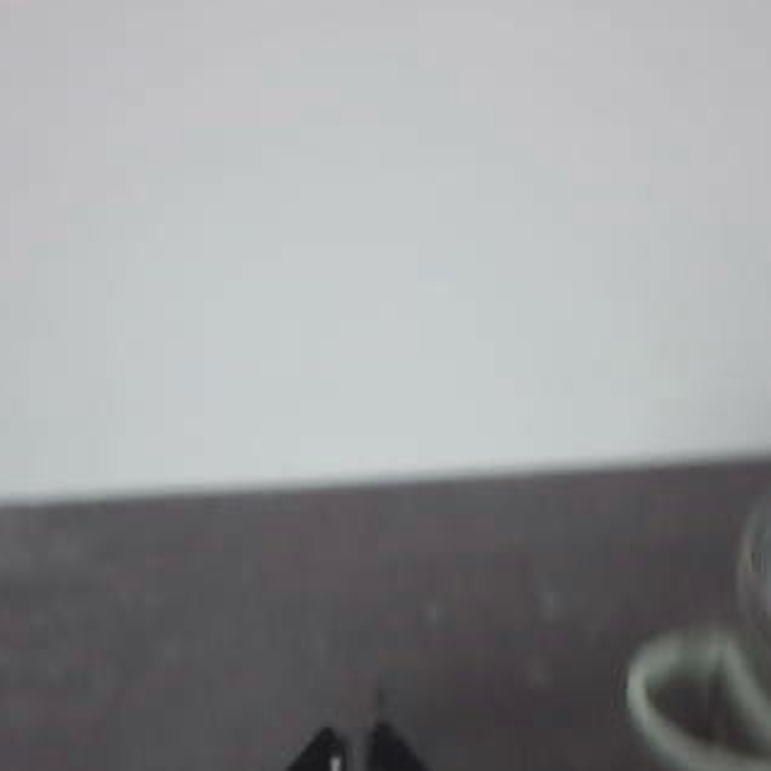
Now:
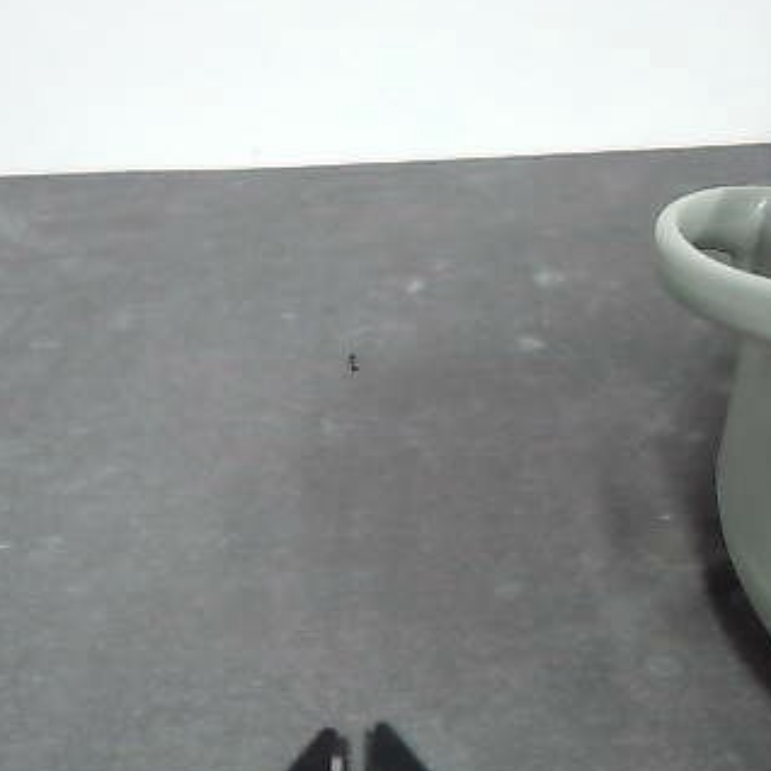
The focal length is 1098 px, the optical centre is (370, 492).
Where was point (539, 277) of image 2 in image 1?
[544, 604]
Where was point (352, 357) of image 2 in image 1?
[378, 691]
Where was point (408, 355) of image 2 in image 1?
[429, 689]
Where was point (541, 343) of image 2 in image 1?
[547, 676]
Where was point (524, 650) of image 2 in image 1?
out of view
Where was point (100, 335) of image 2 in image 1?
[153, 670]
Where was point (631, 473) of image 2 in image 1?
out of view
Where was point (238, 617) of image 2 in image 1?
out of view
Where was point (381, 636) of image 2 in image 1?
out of view
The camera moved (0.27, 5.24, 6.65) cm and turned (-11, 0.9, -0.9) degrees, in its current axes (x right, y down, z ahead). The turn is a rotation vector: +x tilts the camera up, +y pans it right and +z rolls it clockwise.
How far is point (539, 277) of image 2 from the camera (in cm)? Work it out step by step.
Same point in image 1: (544, 604)
Lens distortion: small
With the camera's turn undone = (544, 604) rotated by (11, -0.9, 0.9) degrees = (526, 395)
Disparity in y = 395 - 277 = 118 px
Pixels from centre = 395 - 492 = -97 px
Depth = (focal length * move down - pixels from centre * move ahead) / disparity = (1098 * 5.24 - (-97) * 6.65) / 118 = (5753.52 - (-645.05)) / 118 = 6398.57 / 118 = 54.2 cm
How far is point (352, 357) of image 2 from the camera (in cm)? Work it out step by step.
Same point in image 1: (378, 691)
Lens distortion: small
With the camera's turn undone = (378, 691) rotated by (11, -0.9, 0.9) degrees = (359, 478)
Disparity in y = 478 - 357 = 121 px
Pixels from centre = 478 - 492 = -14 px
Depth = (focal length * move down - pixels from centre * move ahead) / disparity = (1098 * 5.24 - (-14) * 6.65) / 121 = (5753.52 - (-93.1)) / 121 = 5846.62 / 121 = 48.3 cm
